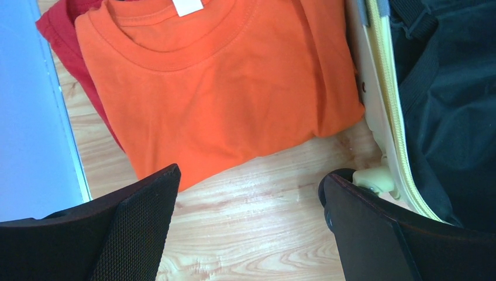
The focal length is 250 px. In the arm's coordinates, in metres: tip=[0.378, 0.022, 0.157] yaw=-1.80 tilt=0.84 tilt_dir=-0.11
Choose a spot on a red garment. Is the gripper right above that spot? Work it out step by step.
Red garment: at (55, 21)
Where the gripper would land: (268, 156)
Offset right in the image ≈ -0.227 m
Offset up in the image ≈ 0.140 m
Image right, in the arm's axes = (cos(yaw), sin(yaw)) = (cos(-1.80), sin(-1.80)) = (-0.227, -0.974)
Image up, in the arm's axes = (-sin(yaw), cos(yaw)) = (0.974, -0.227)
Move = offset right · image right + offset up · image up = -0.227 · (-0.227, -0.974) + 0.140 · (0.974, -0.227) = (0.188, 0.189) m
Goal = tip + move = (0.378, 0.022) + (0.188, 0.189) = (0.566, 0.211) m
Length of the move = √(0.188² + 0.189²) = 0.267 m
Lined up (within 0.02 m)? 0.267 ≥ 0.02, so no
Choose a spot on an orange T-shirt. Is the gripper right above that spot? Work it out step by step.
Orange T-shirt: at (224, 80)
Where the gripper would land: (268, 156)
Offset right in the image ≈ -0.044 m
Offset up in the image ≈ 0.078 m
Image right, in the arm's axes = (cos(yaw), sin(yaw)) = (cos(-1.80), sin(-1.80)) = (-0.227, -0.974)
Image up, in the arm's axes = (-sin(yaw), cos(yaw)) = (0.974, -0.227)
Move = offset right · image right + offset up · image up = -0.044 · (-0.227, -0.974) + 0.078 · (0.974, -0.227) = (0.086, 0.025) m
Goal = tip + move = (0.378, 0.022) + (0.086, 0.025) = (0.464, 0.047) m
Length of the move = √(0.086² + 0.025²) = 0.090 m
Lined up (within 0.02 m)? 0.090 ≥ 0.02, so no
